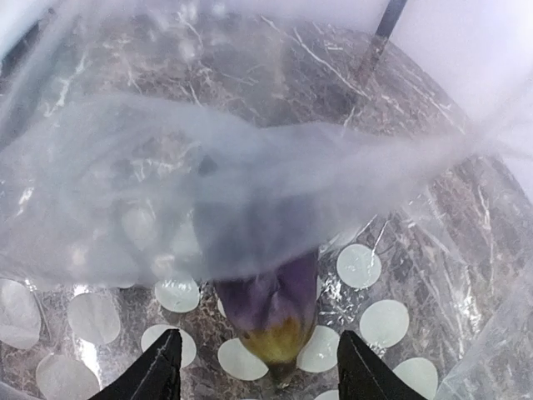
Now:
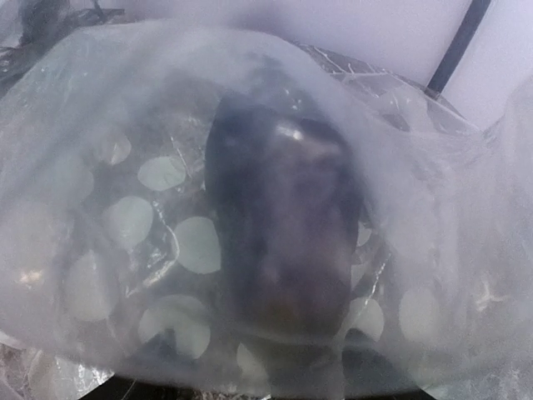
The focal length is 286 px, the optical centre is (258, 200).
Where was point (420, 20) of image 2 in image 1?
out of view
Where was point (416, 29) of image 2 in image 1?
out of view
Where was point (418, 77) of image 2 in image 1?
[365, 25]
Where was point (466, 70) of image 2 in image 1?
[411, 14]
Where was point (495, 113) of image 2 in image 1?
[440, 53]
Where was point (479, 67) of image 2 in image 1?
[422, 11]
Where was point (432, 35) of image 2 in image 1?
out of view
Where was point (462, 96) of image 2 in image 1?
[409, 39]
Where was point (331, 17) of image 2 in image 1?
out of view
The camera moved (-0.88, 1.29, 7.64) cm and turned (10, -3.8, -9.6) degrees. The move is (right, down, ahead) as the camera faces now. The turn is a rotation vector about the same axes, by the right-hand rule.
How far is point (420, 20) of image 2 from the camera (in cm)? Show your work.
Same point in image 1: out of view, so can't triangulate
Depth by eye ≈ 47.2 cm
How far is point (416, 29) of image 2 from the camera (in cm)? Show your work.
Same point in image 1: out of view, so can't triangulate
Depth by eye ≈ 49.1 cm
